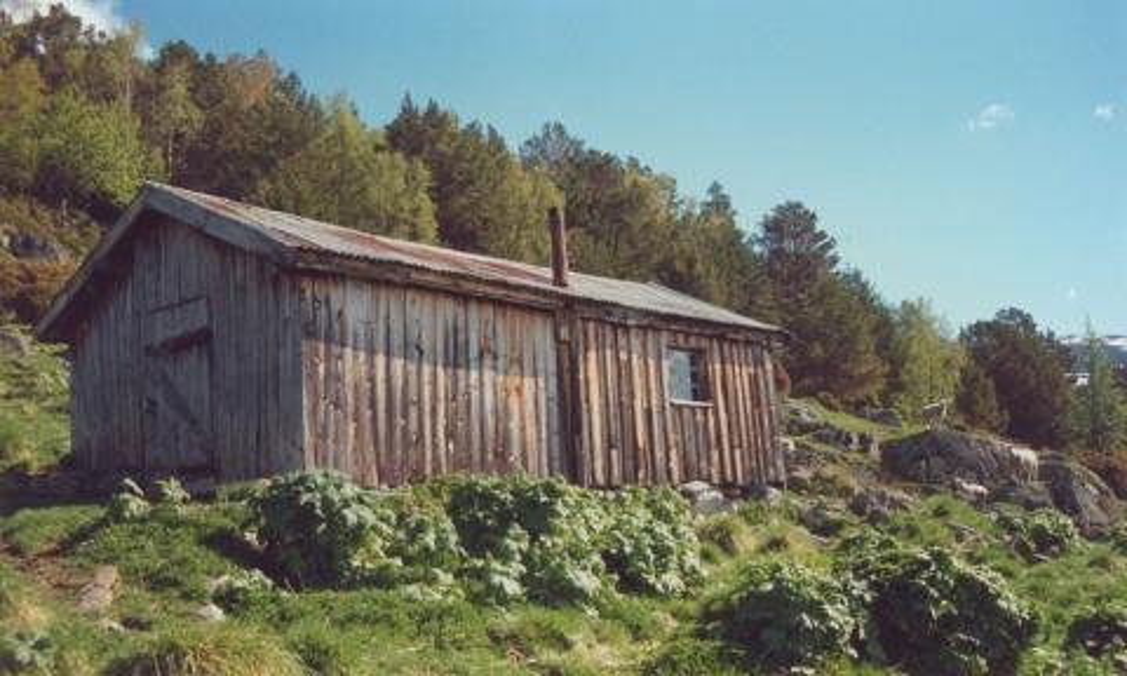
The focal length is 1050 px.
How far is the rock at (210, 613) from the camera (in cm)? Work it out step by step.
Edges: (195, 609), (226, 619)
True span ≈ 28.5 cm
Span in the image = √((226 − 195)² + (619 − 609)²) = 33 px
Depth = focal length × true span ÷ span in the image = 1050 × 28.5 ÷ 33 = 906.8 cm
